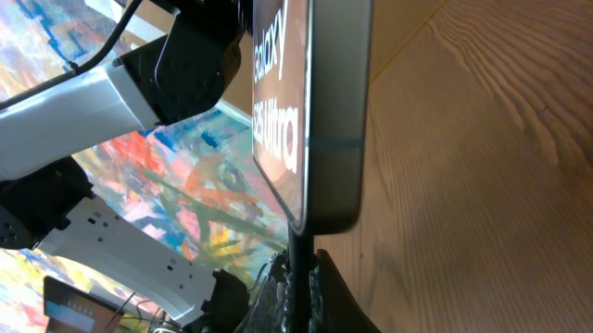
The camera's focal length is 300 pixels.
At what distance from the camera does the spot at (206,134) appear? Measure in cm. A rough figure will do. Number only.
98

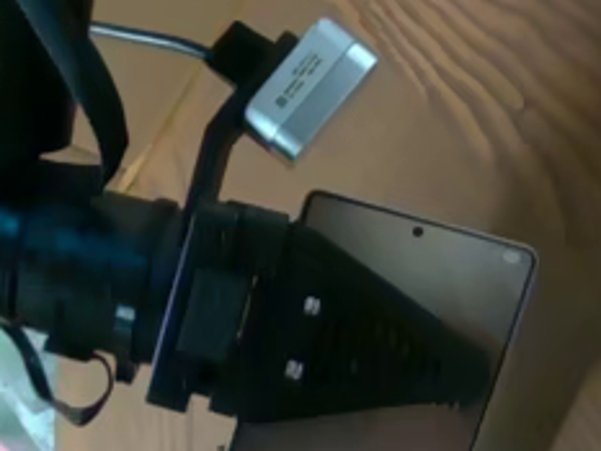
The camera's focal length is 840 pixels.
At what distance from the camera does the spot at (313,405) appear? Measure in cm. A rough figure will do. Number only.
27

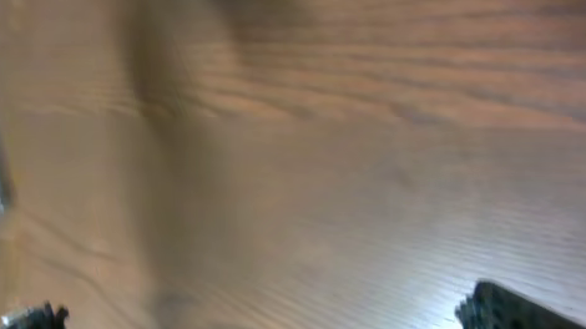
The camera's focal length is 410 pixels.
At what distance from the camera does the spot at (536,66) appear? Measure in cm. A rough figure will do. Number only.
22

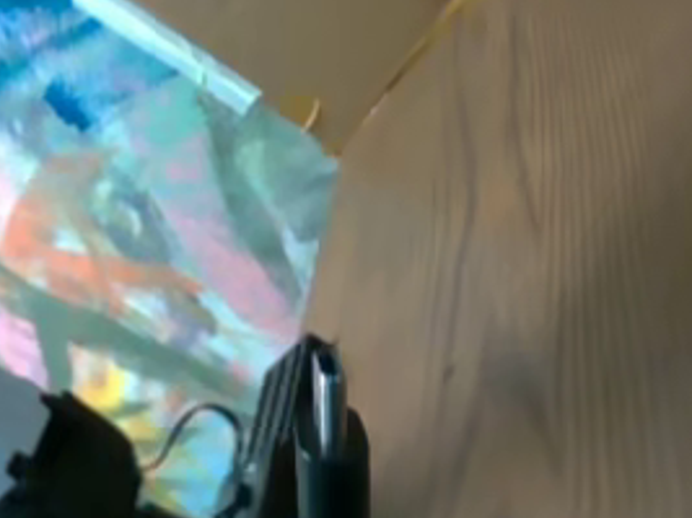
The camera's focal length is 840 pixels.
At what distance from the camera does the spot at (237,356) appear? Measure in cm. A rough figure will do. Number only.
120

